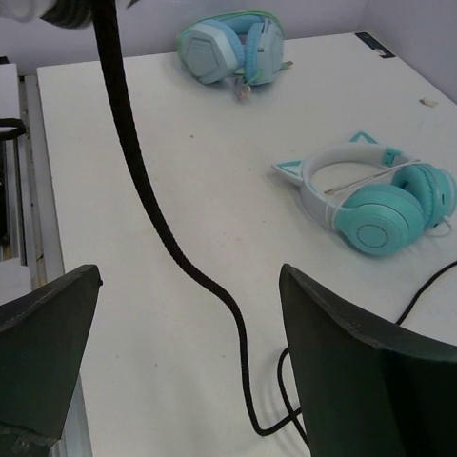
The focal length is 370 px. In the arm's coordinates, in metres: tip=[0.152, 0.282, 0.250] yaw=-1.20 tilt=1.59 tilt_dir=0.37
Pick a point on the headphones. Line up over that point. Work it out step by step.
Headphones: at (382, 218)
Where the gripper would land: (177, 423)
Error right in the image ~ 0.207 m
Error up in the image ~ 0.187 m
Image right, in the arm's axes = (cos(yaw), sin(yaw)) = (cos(-1.20), sin(-1.20)) = (0.362, -0.932)
Image up, in the arm's axes = (-sin(yaw), cos(yaw)) = (0.932, 0.362)
Move = error right * image right + error up * image up = 0.207 * (0.362, -0.932) + 0.187 * (0.932, 0.362) = (0.249, -0.125) m
Goal = tip + move = (0.152, 0.282) + (0.249, -0.125) = (0.401, 0.157) m
Length of the move = sqrt(0.249**2 + (-0.125)**2) = 0.279 m
Already lined up (within 0.02 m)? 0.279 >= 0.02, so no
